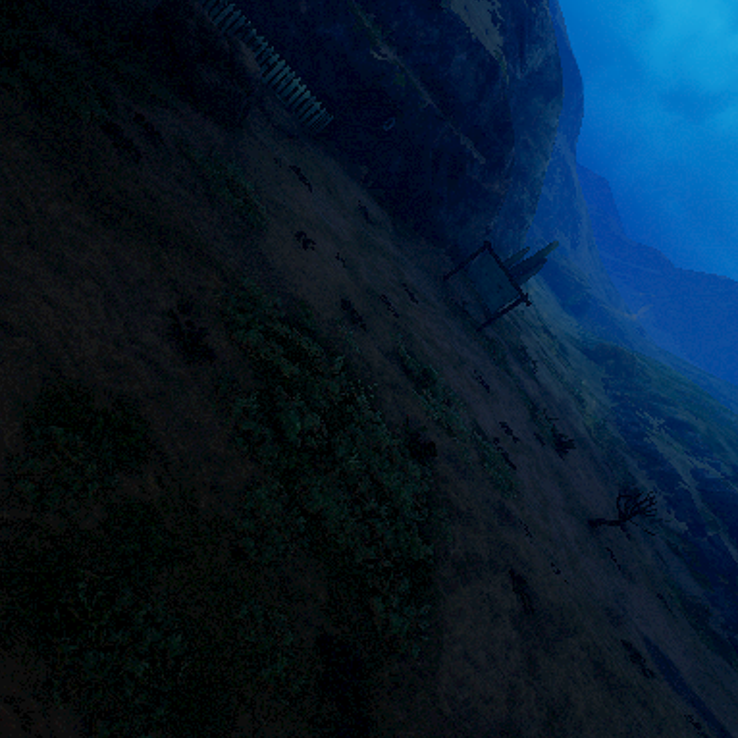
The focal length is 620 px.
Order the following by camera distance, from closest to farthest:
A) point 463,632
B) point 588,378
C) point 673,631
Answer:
point 463,632 < point 673,631 < point 588,378

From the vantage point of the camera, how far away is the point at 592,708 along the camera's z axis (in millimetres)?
10773

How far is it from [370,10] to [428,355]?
16.9 m

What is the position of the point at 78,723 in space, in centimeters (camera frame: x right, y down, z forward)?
(-185, 222, 396)

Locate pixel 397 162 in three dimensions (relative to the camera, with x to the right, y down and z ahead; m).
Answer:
(1.06, -7.94, 23.14)

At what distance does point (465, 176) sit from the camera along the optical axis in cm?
2648

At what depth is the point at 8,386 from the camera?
15.9ft

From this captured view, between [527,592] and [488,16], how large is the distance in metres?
29.1

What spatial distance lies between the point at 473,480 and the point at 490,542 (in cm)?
152

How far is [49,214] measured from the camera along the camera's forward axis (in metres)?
6.44

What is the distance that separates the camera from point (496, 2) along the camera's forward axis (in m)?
32.0

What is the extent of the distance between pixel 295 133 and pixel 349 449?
39.9 ft

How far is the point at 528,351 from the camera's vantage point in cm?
3127

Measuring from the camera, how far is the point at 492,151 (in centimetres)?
2828

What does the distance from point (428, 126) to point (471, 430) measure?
1436 cm

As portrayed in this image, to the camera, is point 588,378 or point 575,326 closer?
point 588,378

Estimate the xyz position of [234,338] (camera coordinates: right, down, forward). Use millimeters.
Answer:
(-1860, -442, 8278)

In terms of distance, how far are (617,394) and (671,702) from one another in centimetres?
3487

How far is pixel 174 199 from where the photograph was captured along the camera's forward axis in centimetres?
916

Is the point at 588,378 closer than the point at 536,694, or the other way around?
the point at 536,694

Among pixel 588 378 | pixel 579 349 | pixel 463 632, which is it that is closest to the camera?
pixel 463 632

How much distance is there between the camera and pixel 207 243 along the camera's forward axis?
920 centimetres

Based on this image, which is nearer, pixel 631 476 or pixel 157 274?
pixel 157 274
